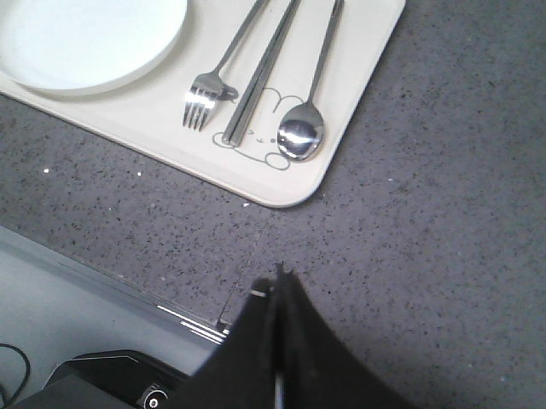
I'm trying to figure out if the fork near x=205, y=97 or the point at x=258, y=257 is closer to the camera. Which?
the point at x=258, y=257
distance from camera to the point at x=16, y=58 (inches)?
roughly 15.0 in
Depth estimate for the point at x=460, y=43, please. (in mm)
roughly 383 mm
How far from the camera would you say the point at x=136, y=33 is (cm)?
roughly 39.2 cm
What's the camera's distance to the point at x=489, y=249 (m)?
roughly 0.300 m
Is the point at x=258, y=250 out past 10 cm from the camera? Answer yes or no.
yes
